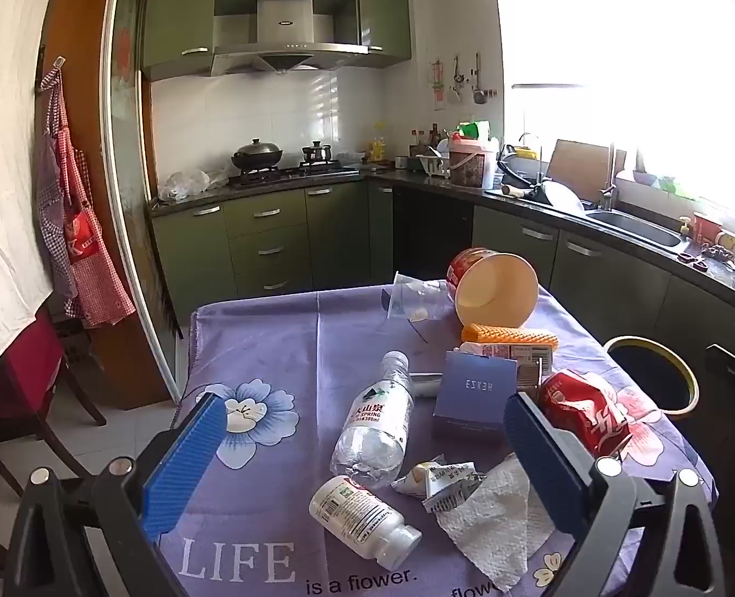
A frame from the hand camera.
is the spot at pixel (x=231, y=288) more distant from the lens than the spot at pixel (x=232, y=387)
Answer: yep
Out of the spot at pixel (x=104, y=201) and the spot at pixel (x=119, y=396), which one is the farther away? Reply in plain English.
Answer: The spot at pixel (x=119, y=396) is farther.
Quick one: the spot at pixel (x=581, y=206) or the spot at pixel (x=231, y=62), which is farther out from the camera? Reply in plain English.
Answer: The spot at pixel (x=231, y=62) is the farther one.
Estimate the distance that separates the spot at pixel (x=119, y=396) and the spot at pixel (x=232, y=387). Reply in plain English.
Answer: roughly 1286 mm
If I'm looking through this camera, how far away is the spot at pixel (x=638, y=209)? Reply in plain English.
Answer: About 1011 mm.
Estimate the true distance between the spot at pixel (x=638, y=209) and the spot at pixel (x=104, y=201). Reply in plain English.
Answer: approx 2063 mm
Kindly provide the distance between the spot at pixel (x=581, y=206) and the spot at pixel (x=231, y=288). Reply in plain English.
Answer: Just about 1792 mm.
